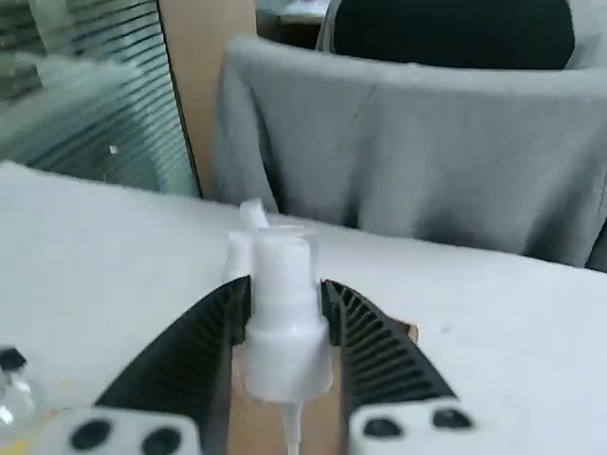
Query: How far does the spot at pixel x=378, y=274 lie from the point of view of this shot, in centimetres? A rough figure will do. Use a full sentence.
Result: The depth of the spot at pixel x=378, y=274 is 45 centimetres.
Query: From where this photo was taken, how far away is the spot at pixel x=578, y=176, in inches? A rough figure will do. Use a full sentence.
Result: Measured from the camera, the spot at pixel x=578, y=176 is 18 inches away.
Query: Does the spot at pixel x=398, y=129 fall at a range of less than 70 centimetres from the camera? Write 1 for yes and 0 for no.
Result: 1
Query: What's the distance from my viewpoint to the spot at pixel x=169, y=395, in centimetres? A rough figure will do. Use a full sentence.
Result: The z-distance from the camera to the spot at pixel x=169, y=395 is 8 centimetres.
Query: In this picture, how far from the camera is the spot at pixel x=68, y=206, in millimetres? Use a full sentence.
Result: Measured from the camera, the spot at pixel x=68, y=206 is 522 millimetres away.
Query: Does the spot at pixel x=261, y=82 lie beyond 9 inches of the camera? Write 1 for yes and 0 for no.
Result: 1
